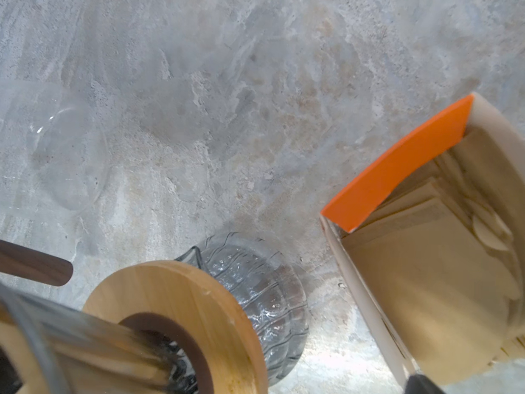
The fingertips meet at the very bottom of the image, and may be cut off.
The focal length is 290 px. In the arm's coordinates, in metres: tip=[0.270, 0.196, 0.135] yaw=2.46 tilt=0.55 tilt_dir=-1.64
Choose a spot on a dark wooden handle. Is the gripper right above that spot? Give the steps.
Dark wooden handle: at (16, 260)
Spot straight below the gripper: (322, 295)
Error right in the image ≈ -0.216 m
Error up in the image ≈ 0.025 m
Image right, in the arm's axes = (cos(yaw), sin(yaw)) = (cos(2.46), sin(2.46)) = (-0.777, 0.630)
Image up, in the arm's axes = (-sin(yaw), cos(yaw)) = (-0.630, -0.777)
Move = error right * image right + error up * image up = -0.216 * (-0.777, 0.630) + 0.025 * (-0.630, -0.777) = (0.152, -0.156) m
Target = tip + move = (0.270, 0.196) + (0.152, -0.156) = (0.422, 0.040) m
Distance to move = sqrt(0.152^2 + (-0.156)^2) = 0.218 m
Lined up (within 0.02 m)? 0.218 >= 0.02, so no
